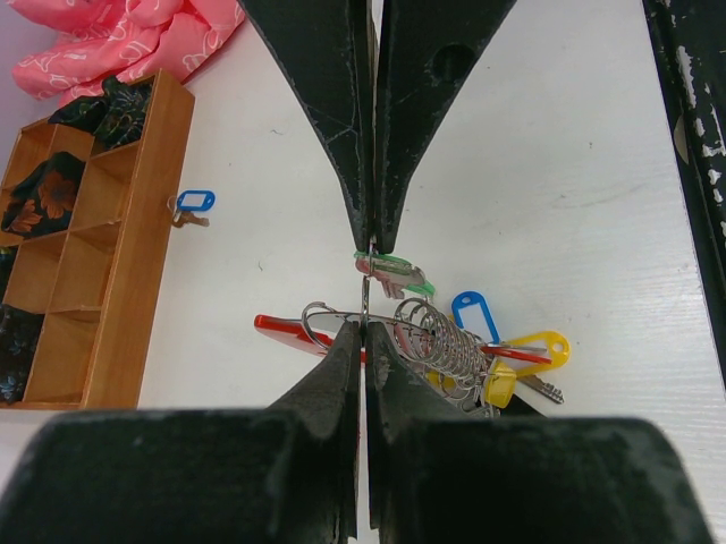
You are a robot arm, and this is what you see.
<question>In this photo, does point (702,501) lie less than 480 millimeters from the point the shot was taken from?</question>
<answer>yes</answer>
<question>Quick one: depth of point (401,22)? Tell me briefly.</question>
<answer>Point (401,22) lies at roughly 73 millimeters from the camera.</answer>
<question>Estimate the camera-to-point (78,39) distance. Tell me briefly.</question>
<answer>From the lens, point (78,39) is about 556 millimeters away.</answer>
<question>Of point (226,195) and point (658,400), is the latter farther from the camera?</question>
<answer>no</answer>
